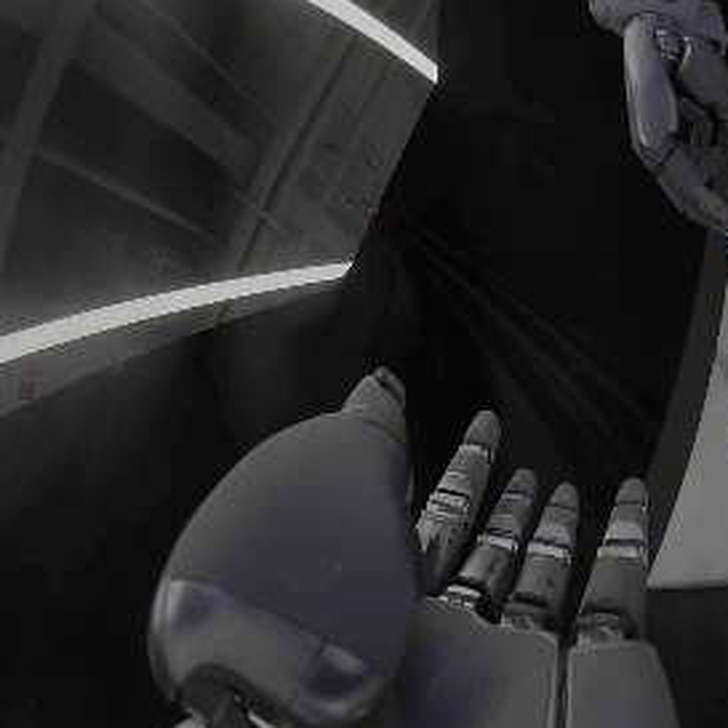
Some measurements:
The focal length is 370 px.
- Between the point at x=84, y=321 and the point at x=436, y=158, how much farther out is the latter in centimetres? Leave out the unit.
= 30.8
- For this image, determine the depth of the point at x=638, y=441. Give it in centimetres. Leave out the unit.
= 82.0
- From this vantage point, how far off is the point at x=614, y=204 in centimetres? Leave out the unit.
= 98.8
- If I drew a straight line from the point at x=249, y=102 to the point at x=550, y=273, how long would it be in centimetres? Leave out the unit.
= 196.1
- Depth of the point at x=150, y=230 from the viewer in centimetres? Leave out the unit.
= 198.9
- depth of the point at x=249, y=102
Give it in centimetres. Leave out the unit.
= 204.2
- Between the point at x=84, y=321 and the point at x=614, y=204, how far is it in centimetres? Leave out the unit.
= 188.0
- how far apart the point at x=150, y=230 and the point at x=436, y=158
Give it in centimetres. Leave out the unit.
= 170.8
